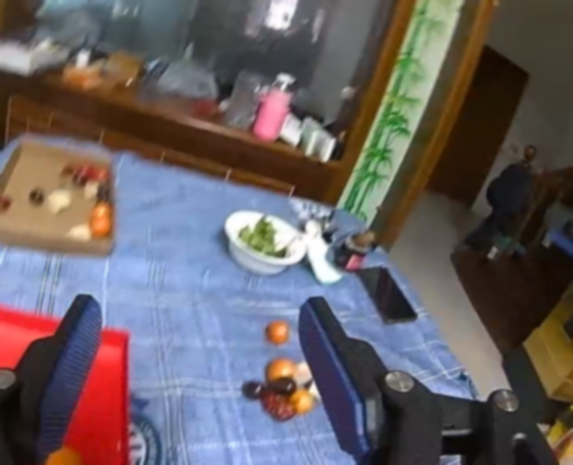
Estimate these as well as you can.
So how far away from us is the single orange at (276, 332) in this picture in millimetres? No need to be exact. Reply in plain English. The depth of the single orange at (276, 332) is 541 mm.
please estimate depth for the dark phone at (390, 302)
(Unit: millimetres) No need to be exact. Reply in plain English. From the viewpoint of this photo, the dark phone at (390, 302) is 745 mm away.
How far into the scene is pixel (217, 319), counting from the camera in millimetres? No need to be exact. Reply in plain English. Pixel (217, 319) is at a depth of 542 mm.
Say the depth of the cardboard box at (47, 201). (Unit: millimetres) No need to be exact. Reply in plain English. The depth of the cardboard box at (47, 201) is 575 mm.
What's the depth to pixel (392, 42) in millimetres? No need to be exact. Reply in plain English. Relative to the camera, pixel (392, 42) sits at a depth of 973 mm.
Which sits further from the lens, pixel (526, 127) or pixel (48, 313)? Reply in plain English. Between pixel (48, 313) and pixel (526, 127), the more distant from the lens is pixel (526, 127).
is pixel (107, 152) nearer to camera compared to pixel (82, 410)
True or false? False.
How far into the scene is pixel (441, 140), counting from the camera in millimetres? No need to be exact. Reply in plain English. The image puts pixel (441, 140) at a depth of 1125 mm.
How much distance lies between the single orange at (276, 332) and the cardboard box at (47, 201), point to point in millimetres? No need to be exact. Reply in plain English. The single orange at (276, 332) and the cardboard box at (47, 201) are 439 mm apart.
